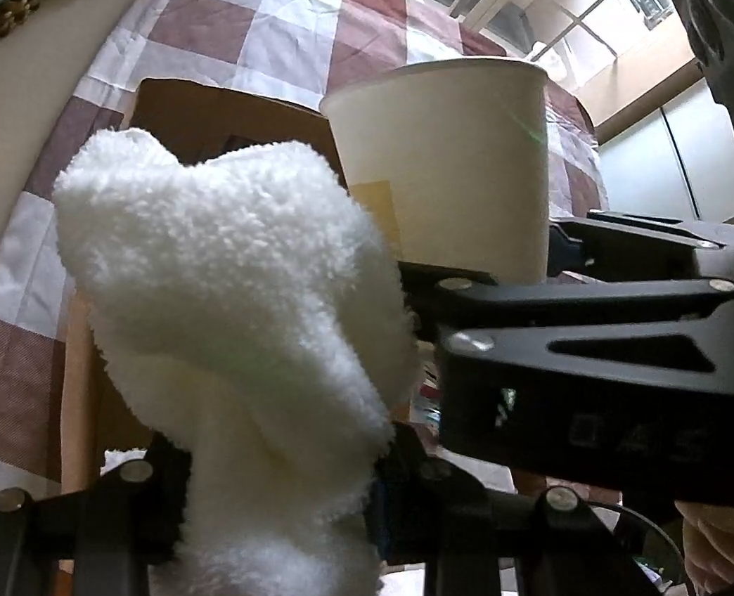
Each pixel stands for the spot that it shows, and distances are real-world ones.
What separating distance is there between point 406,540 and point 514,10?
3.132m

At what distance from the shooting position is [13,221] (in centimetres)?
26.0

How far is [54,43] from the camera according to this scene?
0.305m

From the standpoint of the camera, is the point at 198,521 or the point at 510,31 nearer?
the point at 198,521

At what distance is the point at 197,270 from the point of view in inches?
2.58

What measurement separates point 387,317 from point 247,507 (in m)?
0.047

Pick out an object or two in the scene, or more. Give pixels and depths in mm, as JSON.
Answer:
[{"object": "fluffy white cloth", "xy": [228, 327], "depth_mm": 68}]

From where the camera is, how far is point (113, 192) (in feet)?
0.208

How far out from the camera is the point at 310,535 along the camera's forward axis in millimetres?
75

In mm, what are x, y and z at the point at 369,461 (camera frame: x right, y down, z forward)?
(1, 33, 83)

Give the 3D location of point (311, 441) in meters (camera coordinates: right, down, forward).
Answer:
(-0.010, 0.026, 0.076)

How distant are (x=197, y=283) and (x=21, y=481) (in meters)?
0.309

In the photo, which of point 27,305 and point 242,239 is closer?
point 242,239

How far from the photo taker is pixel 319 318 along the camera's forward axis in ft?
0.248

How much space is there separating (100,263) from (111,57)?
40.8cm

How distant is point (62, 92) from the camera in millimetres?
303

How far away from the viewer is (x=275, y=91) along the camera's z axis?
16.20 inches

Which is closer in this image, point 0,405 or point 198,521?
point 198,521
